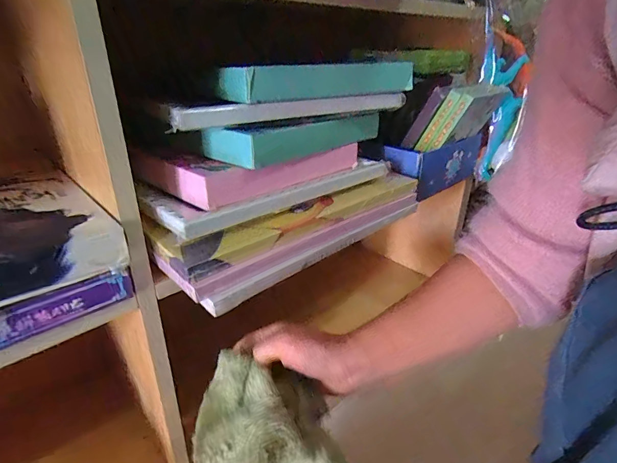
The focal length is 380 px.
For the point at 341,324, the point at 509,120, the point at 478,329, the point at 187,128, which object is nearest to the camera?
the point at 187,128

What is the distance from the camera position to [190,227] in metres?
0.282

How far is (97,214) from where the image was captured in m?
0.300

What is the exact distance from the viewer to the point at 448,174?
1.781 ft

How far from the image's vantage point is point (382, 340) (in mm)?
344

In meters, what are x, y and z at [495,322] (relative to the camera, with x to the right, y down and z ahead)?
(0.168, 0.082, 0.341)

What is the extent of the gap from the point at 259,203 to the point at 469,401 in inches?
17.64

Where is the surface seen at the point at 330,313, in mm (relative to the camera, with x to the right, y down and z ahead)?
(42, 154, 718)

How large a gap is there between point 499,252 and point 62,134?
449 millimetres

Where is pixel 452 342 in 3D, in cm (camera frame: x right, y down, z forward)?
(13.1, 10.1, 34.4)

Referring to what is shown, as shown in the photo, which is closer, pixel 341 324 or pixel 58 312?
pixel 58 312

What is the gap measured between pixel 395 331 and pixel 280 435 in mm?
134

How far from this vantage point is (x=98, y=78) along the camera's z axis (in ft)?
0.964

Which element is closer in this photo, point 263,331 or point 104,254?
point 104,254

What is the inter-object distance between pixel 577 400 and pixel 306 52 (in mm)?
398

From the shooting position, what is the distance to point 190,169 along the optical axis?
310 millimetres

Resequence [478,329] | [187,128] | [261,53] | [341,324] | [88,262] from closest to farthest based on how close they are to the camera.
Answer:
[88,262] → [187,128] → [478,329] → [261,53] → [341,324]

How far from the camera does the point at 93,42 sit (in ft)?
0.876

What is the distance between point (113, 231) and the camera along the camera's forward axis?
278 mm

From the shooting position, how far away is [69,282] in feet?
0.861

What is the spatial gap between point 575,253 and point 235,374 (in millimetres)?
295

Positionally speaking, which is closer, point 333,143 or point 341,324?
point 333,143

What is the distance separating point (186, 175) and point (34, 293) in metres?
0.134
